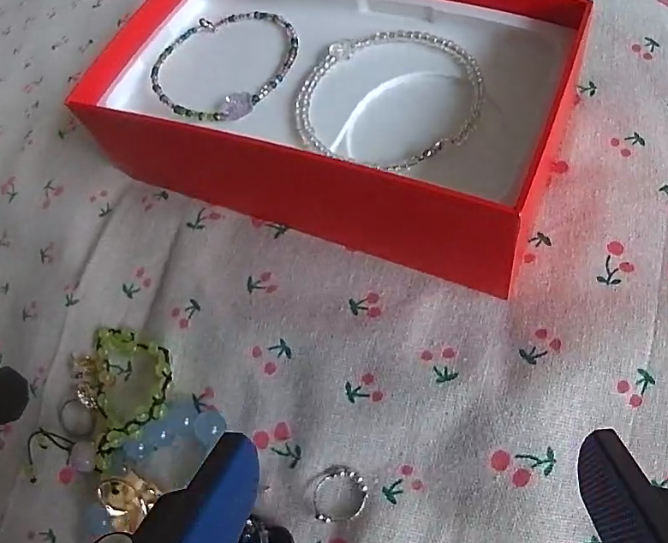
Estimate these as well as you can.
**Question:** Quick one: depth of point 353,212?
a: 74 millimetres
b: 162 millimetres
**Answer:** b

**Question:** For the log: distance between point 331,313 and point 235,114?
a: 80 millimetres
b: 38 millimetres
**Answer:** a

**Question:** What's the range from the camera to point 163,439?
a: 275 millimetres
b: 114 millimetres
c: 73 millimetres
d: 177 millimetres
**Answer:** d

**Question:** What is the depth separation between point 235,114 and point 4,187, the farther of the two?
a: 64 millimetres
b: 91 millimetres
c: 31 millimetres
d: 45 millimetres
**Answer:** a

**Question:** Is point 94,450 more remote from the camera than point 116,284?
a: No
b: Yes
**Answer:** a

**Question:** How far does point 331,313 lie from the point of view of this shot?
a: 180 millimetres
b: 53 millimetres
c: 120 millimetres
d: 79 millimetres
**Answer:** a

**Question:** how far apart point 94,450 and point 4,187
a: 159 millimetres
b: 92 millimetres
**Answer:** a

